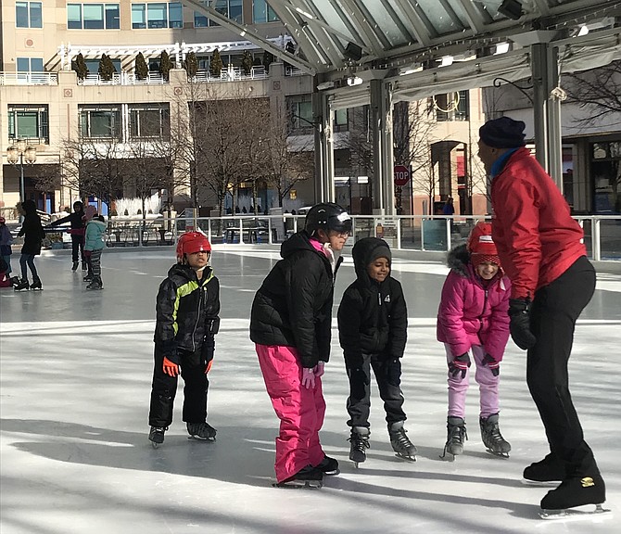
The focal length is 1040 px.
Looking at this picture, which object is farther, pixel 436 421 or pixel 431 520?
pixel 436 421

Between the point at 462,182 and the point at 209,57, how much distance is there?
872 inches

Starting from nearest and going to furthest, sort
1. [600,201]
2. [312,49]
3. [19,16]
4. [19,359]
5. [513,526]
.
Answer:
[513,526]
[19,359]
[312,49]
[600,201]
[19,16]

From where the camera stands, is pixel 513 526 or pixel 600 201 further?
pixel 600 201

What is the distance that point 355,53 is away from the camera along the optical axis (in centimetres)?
2359

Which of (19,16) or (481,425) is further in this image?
(19,16)

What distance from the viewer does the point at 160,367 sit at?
594 centimetres

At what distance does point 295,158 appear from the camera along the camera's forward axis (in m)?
56.2

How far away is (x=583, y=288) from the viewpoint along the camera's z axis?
446 centimetres

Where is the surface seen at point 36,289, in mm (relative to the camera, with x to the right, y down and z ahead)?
(-4646, 385, 17719)

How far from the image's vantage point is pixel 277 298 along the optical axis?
5.00 m

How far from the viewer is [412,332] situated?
1087cm

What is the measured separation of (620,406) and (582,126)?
3096cm

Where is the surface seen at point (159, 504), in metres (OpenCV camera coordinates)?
(-0.68, 1.07, 4.71)

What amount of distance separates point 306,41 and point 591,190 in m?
18.4

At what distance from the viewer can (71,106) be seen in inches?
2633

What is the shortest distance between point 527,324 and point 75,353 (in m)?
6.33

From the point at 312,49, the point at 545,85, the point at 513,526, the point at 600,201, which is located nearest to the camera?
the point at 513,526

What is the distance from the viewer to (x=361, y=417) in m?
5.41

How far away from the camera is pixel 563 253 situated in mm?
4438

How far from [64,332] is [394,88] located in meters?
13.4

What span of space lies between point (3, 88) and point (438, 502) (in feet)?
217

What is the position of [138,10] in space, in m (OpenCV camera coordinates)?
(-11.69, -17.42, 71.00)
